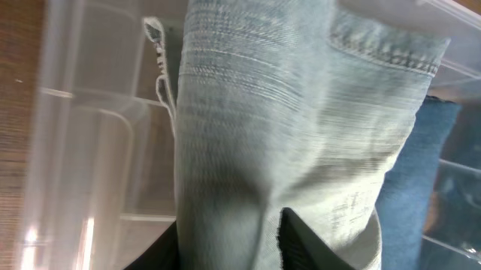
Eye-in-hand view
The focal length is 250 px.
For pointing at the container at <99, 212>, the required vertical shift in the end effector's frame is down.
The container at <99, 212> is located 17.2 cm from the end effector's fingertips.
